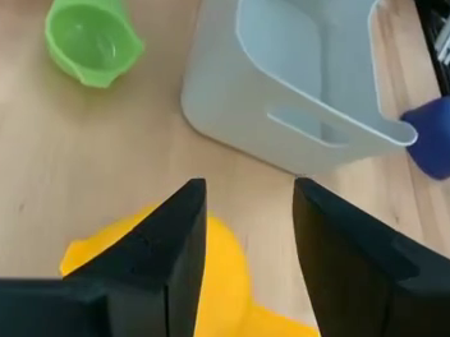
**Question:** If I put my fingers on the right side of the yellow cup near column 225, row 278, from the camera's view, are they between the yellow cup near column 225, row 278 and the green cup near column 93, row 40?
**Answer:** No.

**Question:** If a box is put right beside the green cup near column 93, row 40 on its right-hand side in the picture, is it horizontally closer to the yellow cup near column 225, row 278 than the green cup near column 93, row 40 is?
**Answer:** Yes.

